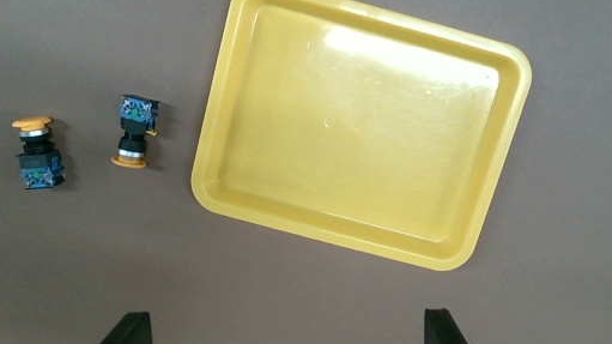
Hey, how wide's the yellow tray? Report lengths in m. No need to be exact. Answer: 0.33 m
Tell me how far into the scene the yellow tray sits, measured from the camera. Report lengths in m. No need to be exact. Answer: 0.53 m
